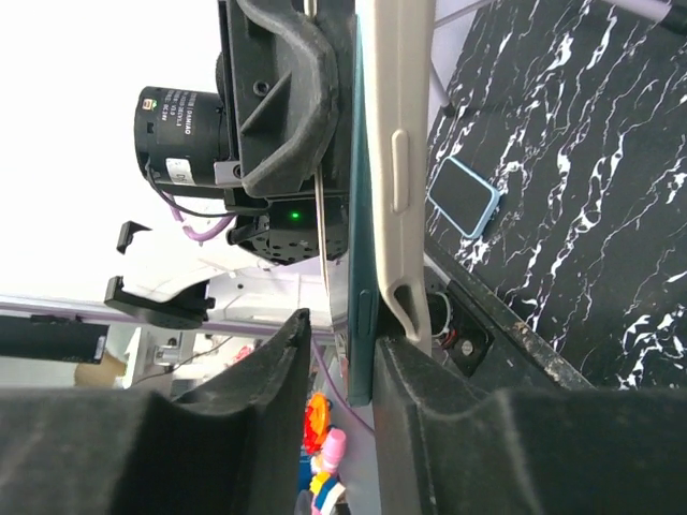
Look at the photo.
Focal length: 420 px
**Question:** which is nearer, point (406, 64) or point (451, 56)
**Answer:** point (406, 64)

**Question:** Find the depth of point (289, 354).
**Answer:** around 4.0 inches

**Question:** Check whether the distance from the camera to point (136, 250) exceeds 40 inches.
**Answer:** no

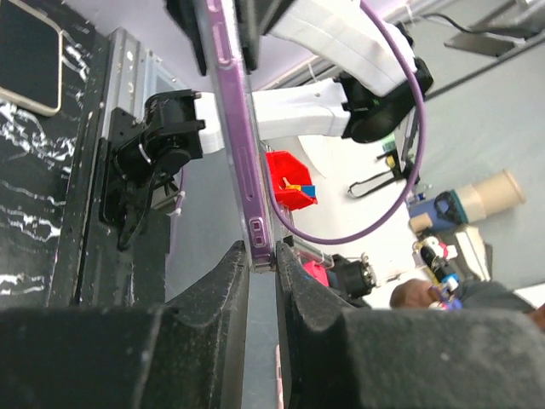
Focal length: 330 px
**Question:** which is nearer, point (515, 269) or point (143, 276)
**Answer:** point (143, 276)

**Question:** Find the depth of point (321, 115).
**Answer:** around 16.5 inches

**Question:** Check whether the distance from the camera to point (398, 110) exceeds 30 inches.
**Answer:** no

